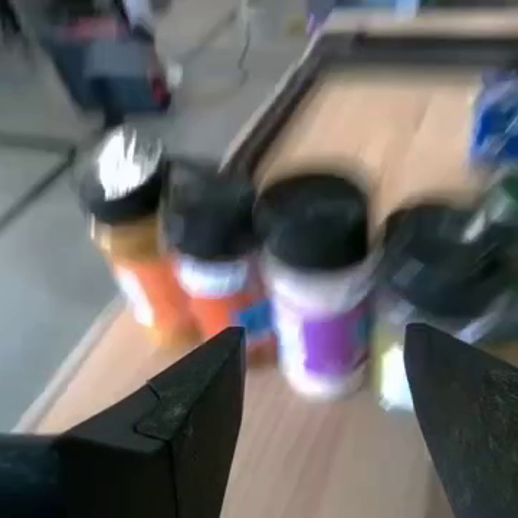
* **finger-to-black cap located at x=311, y=206 gap:** 65 millimeters
